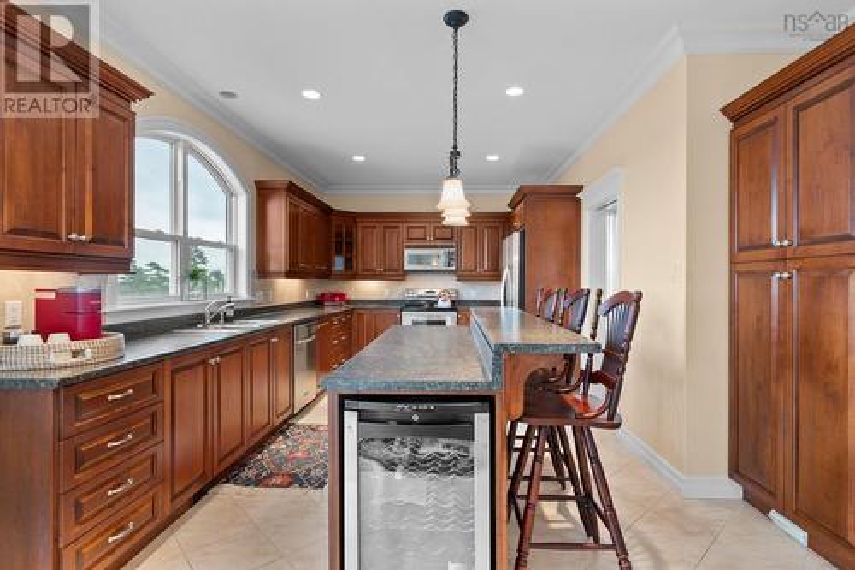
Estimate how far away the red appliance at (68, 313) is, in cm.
193.5
